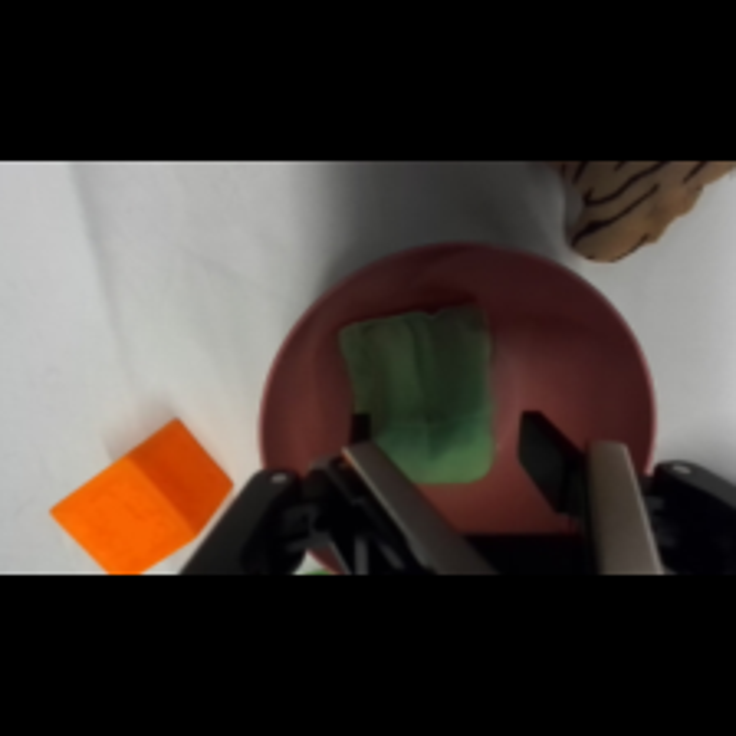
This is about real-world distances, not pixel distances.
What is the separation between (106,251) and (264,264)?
3.49 inches

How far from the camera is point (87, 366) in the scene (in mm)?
237

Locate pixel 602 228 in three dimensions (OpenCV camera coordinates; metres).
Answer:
(0.105, -0.065, 0.178)

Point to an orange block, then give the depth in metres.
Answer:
[146, 501], 0.202 metres

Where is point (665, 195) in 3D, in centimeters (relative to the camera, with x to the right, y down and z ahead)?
(11.4, -6.9, 15.3)

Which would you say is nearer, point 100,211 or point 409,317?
point 409,317

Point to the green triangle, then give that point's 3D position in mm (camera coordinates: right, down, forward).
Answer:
[422,395], at (25, 11, 191)

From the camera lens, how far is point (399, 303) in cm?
19.8

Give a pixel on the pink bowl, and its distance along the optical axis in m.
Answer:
[576, 346], 0.194 m

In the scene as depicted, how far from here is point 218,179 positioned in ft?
0.69

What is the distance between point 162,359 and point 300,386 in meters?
0.10

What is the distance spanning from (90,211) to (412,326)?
7.34 inches

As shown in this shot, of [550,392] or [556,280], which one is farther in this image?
[550,392]

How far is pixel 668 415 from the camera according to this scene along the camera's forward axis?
23.2 cm

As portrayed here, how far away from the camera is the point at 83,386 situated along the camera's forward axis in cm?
24.0

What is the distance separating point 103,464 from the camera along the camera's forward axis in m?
0.25

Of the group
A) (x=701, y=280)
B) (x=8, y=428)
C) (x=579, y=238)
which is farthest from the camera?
(x=8, y=428)

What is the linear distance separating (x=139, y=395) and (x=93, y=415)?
3.3 cm

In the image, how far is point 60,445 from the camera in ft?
0.82

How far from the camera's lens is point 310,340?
0.18 m
